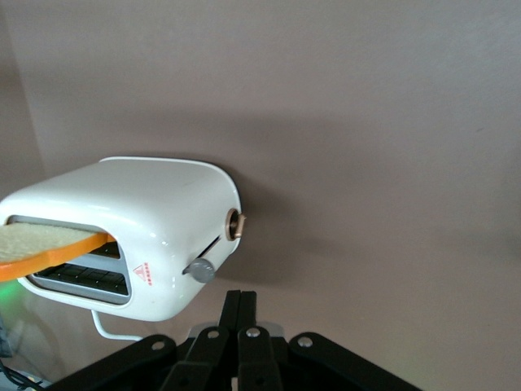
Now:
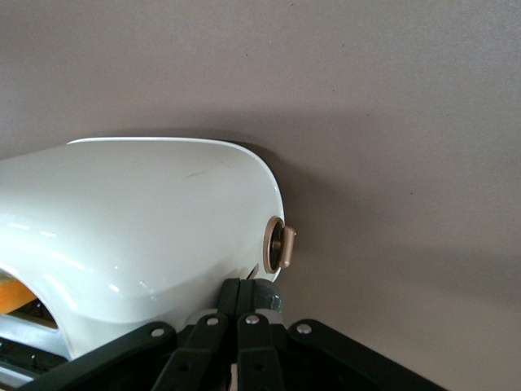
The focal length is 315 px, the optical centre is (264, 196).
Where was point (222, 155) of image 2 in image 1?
[202, 171]
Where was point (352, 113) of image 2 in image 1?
[278, 148]
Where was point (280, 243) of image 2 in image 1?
[236, 224]
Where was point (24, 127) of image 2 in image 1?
[69, 146]
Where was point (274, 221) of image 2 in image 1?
[232, 211]
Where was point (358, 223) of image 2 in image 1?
[284, 212]
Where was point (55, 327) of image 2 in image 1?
[119, 257]
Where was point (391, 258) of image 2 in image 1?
[304, 233]
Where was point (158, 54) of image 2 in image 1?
[163, 107]
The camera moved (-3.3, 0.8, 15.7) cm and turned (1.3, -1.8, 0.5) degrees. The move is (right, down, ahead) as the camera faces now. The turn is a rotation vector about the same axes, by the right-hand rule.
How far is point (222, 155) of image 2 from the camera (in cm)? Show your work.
In image 1: (202, 171)
Lens distortion: small
Corrected for the turn = (202, 171) rotated by (-1.3, 1.8, -0.5) degrees = (212, 179)
Shift in y = 179 - 155 = 24 px
Pixels from centre = 179 - 196 = -17 px
Depth = (focal length · move down - pixels from centre · move ahead) / shift = (315 · 0.8 - (-17) · 15.7) / 24 = (252 - (-266.9)) / 24 = 518.9 / 24 = 21.6 cm
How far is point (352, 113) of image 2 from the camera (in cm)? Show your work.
In image 1: (278, 148)
Lens distortion: small
Corrected for the turn = (278, 148) rotated by (-1.3, 1.8, -0.5) degrees = (287, 155)
Shift in x = 287 - 352 = -65 px
Pixels from centre = 287 - 264 = 23 px
Depth = (focal length · move right - pixels from centre · move ahead) / shift = (315 · (-3.3) - 23 · 15.7) / (-65) = (-1039.5 - 361.1) / (-65) = -1400.6 / (-65) = 21.5 cm
